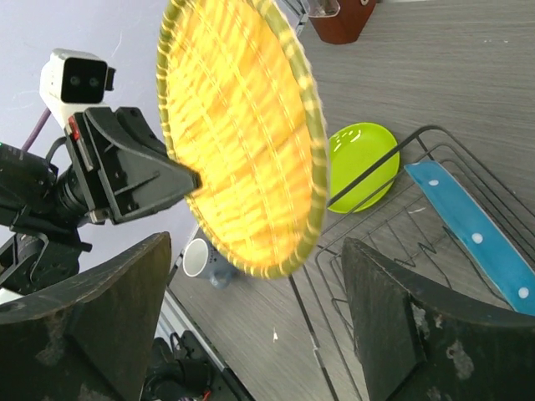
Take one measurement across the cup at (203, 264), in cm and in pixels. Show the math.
Actual size ≈ 10.3 cm
Opposite edges: (186, 247), (226, 286)
Size in pixels = √((226 - 186)² + (286 - 247)²) = 56 px
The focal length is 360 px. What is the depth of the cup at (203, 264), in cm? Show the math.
Distance = focal length · actual size / size in pixels = 360 · 10.3 / 56 = 66.2 cm
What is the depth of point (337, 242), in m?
0.561
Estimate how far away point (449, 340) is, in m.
0.065
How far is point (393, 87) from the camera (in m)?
0.581
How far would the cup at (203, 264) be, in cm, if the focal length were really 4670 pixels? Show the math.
Distance = focal length · actual size / size in pixels = 4670 · 10.3 / 56 = 858.9 cm
